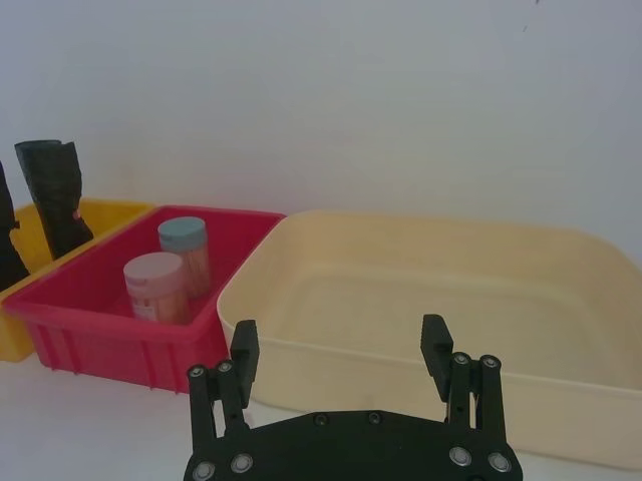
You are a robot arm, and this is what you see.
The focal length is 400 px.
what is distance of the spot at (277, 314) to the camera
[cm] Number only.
42.3

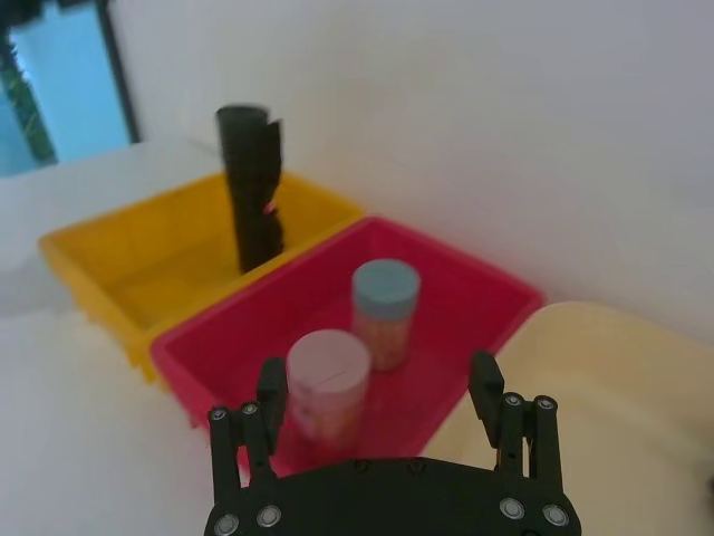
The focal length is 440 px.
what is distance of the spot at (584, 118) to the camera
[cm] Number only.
33.4

